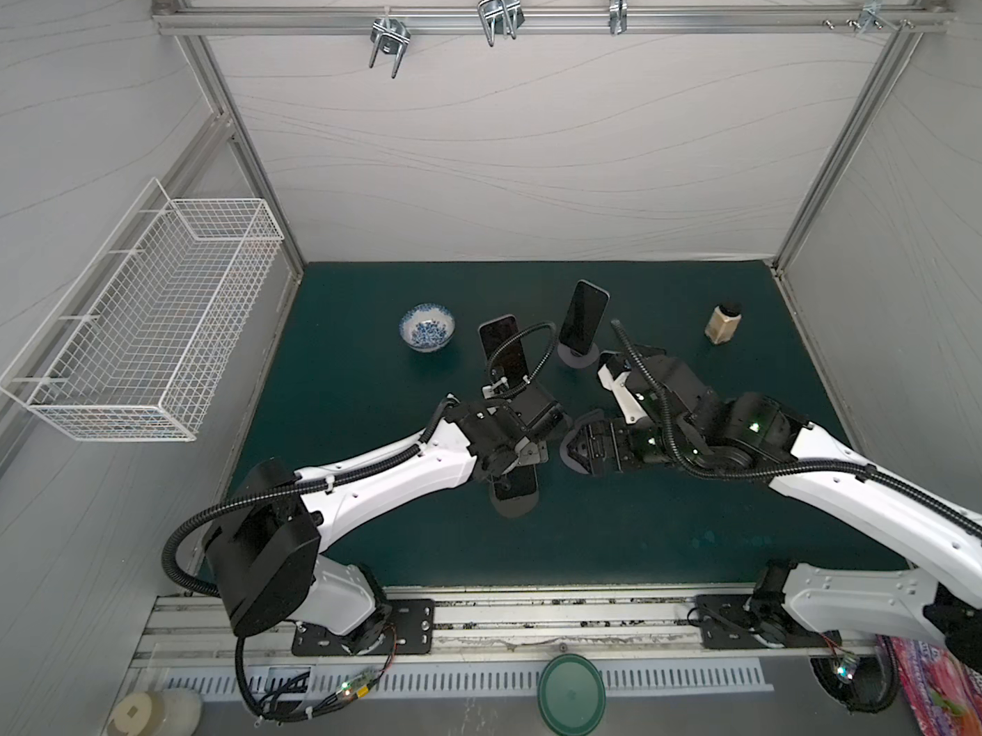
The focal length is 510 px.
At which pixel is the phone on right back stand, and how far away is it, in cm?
(586, 307), 110.1 cm
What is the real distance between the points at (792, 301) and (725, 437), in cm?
88.3
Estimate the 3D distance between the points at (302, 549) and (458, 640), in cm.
45.3
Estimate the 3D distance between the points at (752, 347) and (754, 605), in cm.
55.6
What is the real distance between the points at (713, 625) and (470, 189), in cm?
90.0
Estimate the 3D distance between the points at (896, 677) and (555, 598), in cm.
47.8
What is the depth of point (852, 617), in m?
0.566
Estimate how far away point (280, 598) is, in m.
0.426
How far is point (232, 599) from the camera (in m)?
0.425
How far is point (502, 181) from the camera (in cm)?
111.0
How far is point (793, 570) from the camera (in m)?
0.662
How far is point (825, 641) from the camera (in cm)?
73.8
